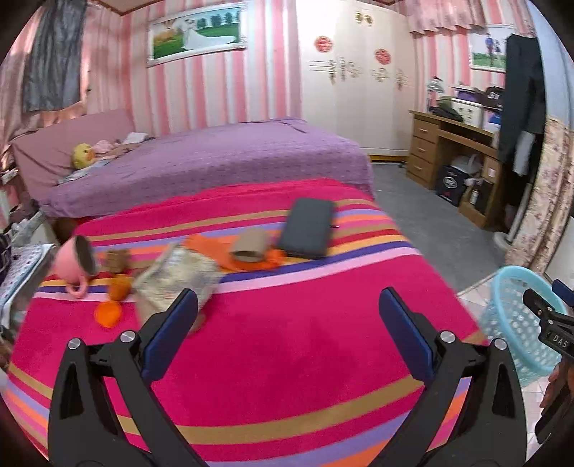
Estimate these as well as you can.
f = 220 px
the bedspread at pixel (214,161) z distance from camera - 96 cm
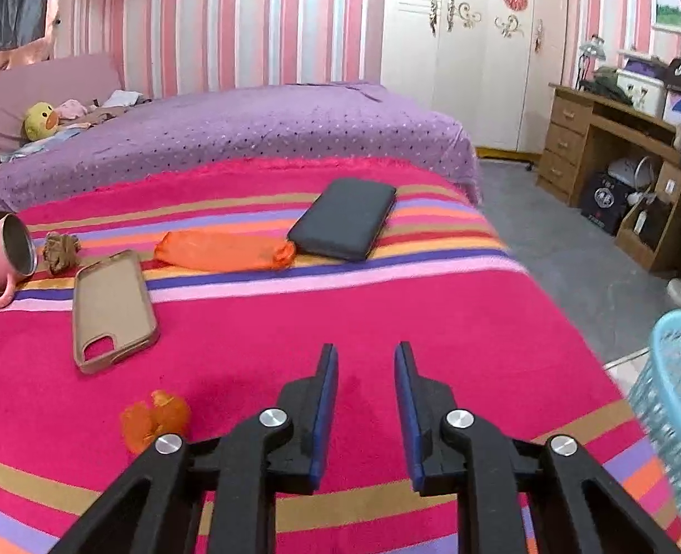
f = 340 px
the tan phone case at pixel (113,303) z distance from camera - 25 cm
